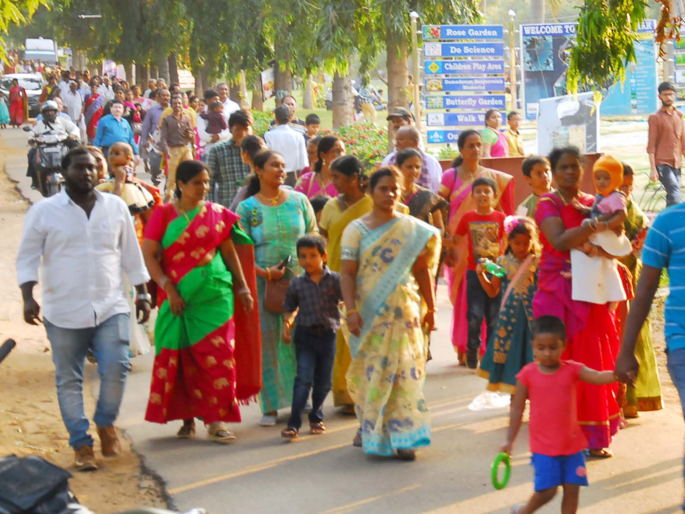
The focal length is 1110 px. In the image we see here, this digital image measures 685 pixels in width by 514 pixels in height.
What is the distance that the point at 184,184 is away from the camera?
6879 mm

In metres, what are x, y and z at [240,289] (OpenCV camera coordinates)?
(-0.65, 0.20, 7.03)

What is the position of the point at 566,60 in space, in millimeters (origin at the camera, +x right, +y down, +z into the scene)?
(3949, -3466, 19500)

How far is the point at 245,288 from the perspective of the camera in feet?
23.0

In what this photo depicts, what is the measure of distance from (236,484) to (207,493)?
0.20 metres

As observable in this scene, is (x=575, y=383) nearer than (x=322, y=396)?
Yes

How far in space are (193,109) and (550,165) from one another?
632 inches

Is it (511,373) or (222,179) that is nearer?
(511,373)

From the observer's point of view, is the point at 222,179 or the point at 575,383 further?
the point at 222,179

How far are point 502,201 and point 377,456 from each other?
9.90 ft

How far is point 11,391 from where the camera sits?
28.2 feet

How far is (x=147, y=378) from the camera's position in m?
8.79

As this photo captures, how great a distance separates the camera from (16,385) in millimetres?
8812

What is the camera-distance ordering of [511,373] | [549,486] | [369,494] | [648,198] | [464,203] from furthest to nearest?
1. [648,198]
2. [464,203]
3. [511,373]
4. [369,494]
5. [549,486]

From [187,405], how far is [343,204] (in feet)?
5.46

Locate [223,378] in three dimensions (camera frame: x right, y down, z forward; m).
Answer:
(-0.74, 0.76, 6.92)

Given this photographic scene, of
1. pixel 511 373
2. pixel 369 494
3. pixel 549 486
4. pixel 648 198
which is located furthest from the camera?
pixel 648 198

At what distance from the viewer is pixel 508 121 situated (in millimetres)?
17641

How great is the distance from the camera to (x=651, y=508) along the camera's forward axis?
5.57 metres

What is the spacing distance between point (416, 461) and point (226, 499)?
120cm

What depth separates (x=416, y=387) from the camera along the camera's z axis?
6453mm

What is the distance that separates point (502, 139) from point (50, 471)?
12746 mm

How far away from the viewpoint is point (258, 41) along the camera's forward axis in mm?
28281
